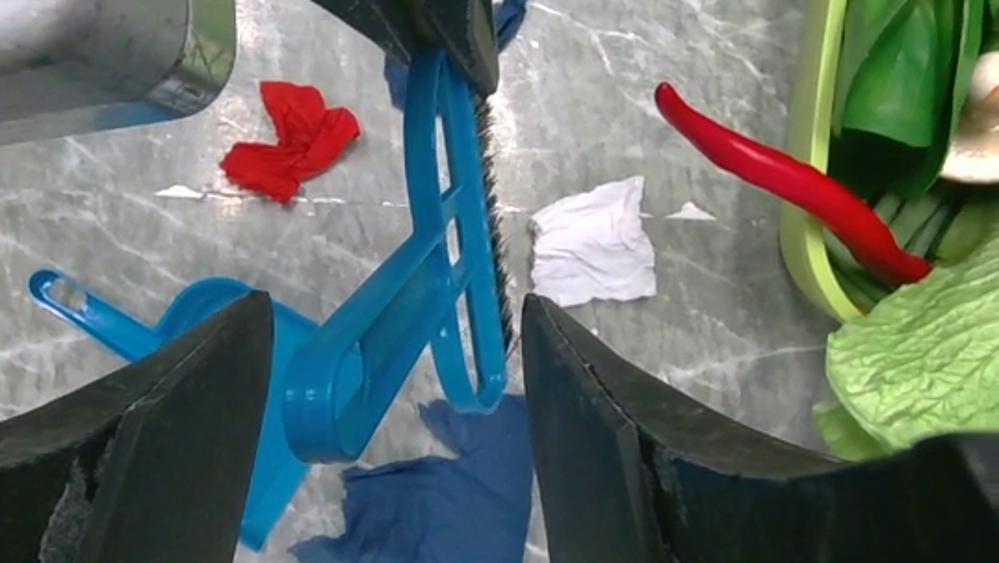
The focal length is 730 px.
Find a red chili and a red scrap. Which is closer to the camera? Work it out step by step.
Red chili: pixel (732, 153), depth ≈ 32.5 cm
Red scrap: pixel (316, 130), depth ≈ 42.3 cm
Comparison: 32.5 < 42.3
Closer: red chili
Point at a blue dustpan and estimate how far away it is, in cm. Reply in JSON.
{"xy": [279, 471], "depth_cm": 41.0}
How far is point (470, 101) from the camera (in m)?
0.198
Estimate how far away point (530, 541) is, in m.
0.408
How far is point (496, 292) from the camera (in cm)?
20.2
